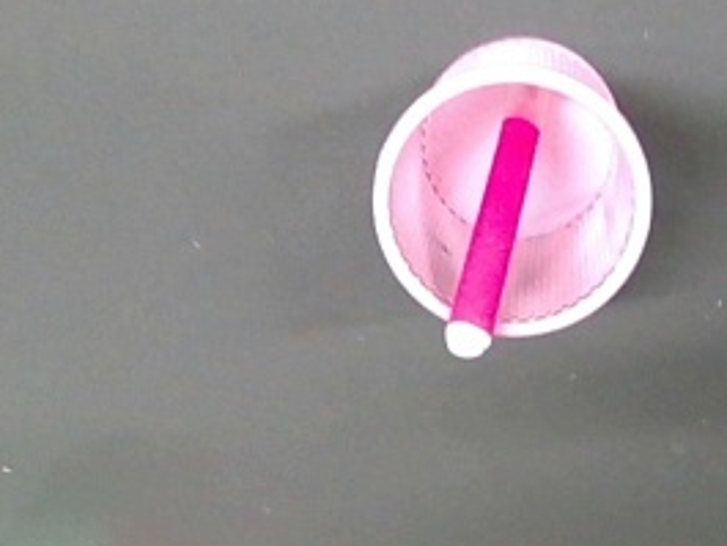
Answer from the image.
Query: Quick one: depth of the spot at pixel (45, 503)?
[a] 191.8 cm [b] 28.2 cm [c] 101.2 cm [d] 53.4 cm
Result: d
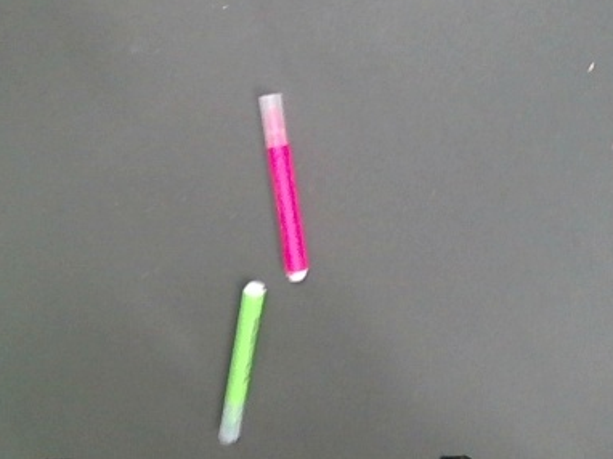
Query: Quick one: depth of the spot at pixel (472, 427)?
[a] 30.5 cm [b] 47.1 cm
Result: b
